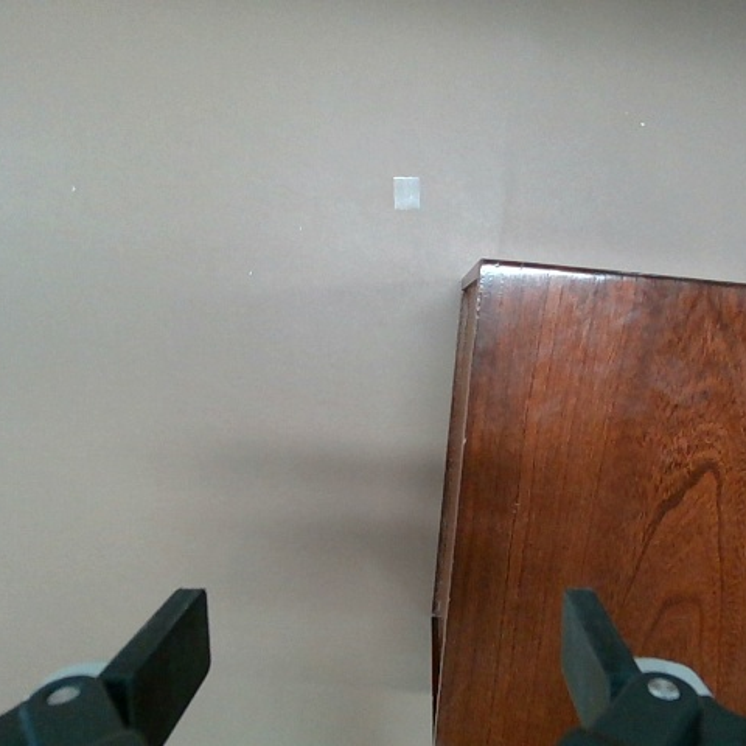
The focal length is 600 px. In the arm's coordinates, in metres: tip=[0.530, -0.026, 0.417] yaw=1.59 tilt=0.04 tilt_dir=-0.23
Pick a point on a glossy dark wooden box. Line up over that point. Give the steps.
Glossy dark wooden box: at (658, 434)
Where the gripper would land: (417, 388)
Gap right in the picture ≈ 0.156 m
Gap up in the picture ≈ -0.002 m
Picture right, in the arm's axes = (cos(yaw), sin(yaw)) = (cos(1.59), sin(1.59)) = (-0.019, 1.000)
Picture up, in the arm's axes = (-sin(yaw), cos(yaw)) = (-1.000, -0.019)
Move = gap right × picture right + gap up × picture up = 0.156 × (-0.019, 1.000) + (-0.002) × (-1.000, -0.019) = (-0.001, 0.156) m
Goal = tip + move = (0.530, -0.026) + (-0.001, 0.156) = (0.529, 0.130) m
Length of the move = √((-0.001)² + 0.156²) = 0.156 m
Lined up already (within 0.02 m)? 0.156 ≥ 0.02, so no
